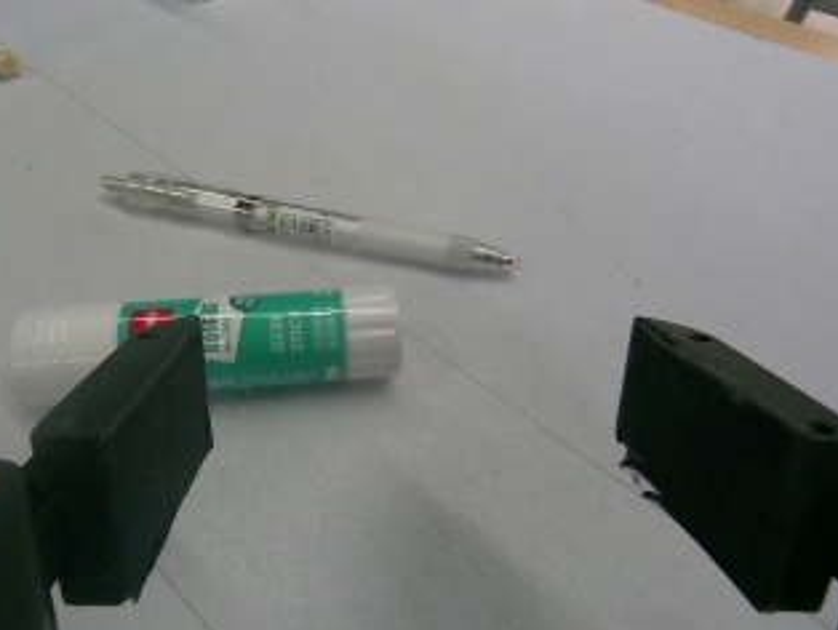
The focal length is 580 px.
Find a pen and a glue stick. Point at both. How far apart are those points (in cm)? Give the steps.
Pen: pixel (156, 193), depth ≈ 20.7 cm
Glue stick: pixel (294, 337), depth ≈ 14.7 cm
Offset in the image plane ≈ 7.5 cm
Depth offset = 20.7 − 14.7 = 6.0 cm
Total distance = √(offset in the image plane² + depth offset²) = √(7.5² + 6.0²) = 9.6 cm
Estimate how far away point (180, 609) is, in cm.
12.6
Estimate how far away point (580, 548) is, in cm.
13.8
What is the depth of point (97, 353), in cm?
14.2
